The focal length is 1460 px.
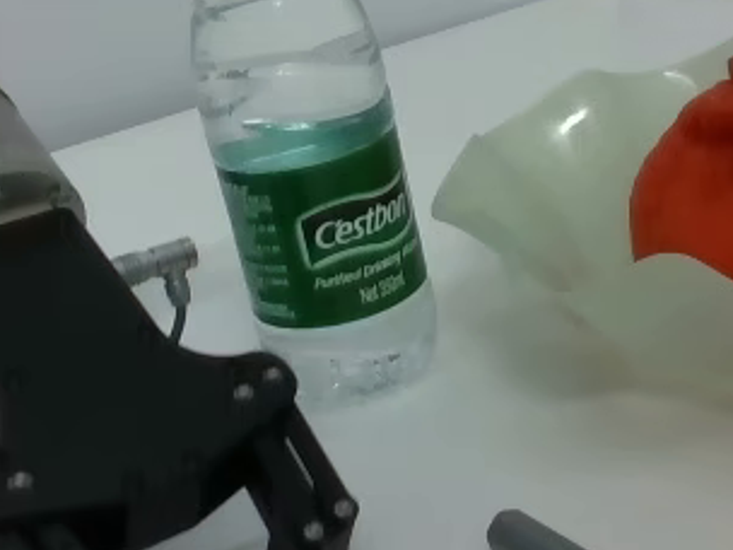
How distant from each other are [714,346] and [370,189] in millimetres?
115

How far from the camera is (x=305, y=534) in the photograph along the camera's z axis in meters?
0.338

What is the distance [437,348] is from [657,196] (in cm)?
9.1

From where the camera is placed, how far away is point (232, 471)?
1.143 feet

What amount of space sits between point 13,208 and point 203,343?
0.539 ft

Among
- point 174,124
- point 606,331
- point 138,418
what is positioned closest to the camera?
point 138,418

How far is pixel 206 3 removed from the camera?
1.440 feet

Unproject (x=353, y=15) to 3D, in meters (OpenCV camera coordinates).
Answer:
(-0.004, -0.080, 0.443)

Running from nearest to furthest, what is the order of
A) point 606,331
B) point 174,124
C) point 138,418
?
point 138,418 → point 606,331 → point 174,124

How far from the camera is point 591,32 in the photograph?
0.828 meters

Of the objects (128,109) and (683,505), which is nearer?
(683,505)

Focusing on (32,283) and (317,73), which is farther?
(317,73)

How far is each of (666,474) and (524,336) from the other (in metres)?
0.103

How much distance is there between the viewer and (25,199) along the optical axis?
1.266 feet

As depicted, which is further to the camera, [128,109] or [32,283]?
[128,109]

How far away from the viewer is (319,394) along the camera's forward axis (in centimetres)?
46.8

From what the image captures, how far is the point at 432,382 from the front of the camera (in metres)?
0.471

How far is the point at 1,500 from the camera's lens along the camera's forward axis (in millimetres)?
316

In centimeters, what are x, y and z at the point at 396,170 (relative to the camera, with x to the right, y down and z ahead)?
(1.0, -3.3, 45.9)

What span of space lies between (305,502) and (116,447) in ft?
0.150

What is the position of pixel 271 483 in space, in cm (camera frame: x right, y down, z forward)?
(-2.2, 4.9, 34.4)

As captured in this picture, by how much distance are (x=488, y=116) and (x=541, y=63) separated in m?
0.084

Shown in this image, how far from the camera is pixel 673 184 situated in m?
0.454
